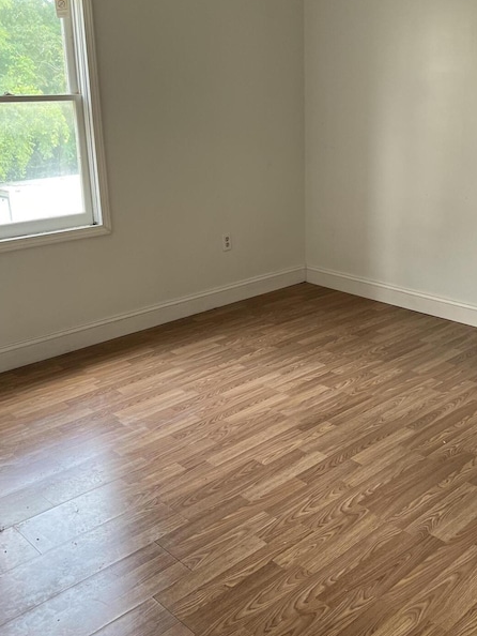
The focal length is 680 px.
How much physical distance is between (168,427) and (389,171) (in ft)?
7.42

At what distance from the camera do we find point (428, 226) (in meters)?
4.13

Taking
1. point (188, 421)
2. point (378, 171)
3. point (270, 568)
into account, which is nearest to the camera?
point (270, 568)

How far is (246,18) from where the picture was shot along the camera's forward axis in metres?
4.17

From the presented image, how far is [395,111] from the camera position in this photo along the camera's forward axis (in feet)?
13.5

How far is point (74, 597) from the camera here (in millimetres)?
2086

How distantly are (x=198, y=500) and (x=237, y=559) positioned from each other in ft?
1.16

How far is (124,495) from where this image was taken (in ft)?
8.44

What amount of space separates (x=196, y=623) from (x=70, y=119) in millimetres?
2644

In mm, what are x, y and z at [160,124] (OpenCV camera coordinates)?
(-455, -1134, 3934)

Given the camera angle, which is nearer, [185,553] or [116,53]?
[185,553]

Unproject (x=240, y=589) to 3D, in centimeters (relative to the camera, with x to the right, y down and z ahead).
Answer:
(1, 80, 208)

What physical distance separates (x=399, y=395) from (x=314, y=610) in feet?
4.68

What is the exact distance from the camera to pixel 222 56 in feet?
13.5

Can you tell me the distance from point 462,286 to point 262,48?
199cm

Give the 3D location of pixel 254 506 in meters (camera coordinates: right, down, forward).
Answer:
(0.06, 0.67, 2.46)

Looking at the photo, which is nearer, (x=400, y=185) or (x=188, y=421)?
(x=188, y=421)

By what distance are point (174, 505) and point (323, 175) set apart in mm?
2882

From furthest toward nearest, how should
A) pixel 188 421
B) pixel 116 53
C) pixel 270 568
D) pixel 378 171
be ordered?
pixel 378 171, pixel 116 53, pixel 188 421, pixel 270 568

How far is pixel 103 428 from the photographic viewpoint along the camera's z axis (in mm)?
3055

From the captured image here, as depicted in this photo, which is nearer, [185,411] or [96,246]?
[185,411]

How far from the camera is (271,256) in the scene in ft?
15.7

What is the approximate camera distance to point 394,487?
252 centimetres
